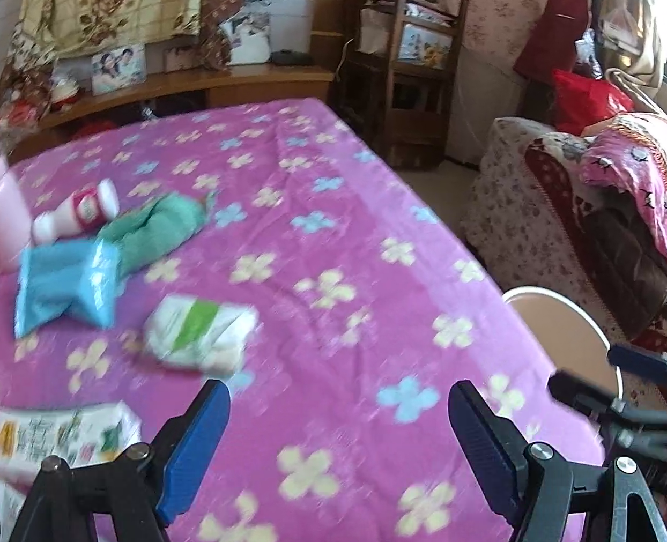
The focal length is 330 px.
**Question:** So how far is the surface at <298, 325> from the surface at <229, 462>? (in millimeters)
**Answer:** about 120 millimeters

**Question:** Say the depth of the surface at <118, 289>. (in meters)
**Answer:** about 0.262 meters

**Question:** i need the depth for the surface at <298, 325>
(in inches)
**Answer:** about 10.2 inches

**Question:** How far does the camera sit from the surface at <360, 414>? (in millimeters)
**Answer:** about 210 millimeters

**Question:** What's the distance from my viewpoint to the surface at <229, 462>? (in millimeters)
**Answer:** about 175 millimeters

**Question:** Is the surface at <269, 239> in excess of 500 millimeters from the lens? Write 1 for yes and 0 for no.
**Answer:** 0

